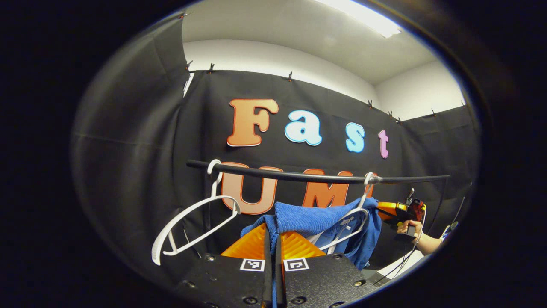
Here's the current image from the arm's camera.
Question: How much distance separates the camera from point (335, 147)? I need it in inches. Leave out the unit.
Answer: 29.8

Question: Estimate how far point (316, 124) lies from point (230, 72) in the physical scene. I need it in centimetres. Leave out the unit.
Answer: 70.0

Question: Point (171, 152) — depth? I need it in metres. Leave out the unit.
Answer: 0.576

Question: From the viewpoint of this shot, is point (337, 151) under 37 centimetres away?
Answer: No

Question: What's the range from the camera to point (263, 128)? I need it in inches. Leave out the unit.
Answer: 27.5

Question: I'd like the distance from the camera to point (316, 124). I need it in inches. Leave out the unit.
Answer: 29.8

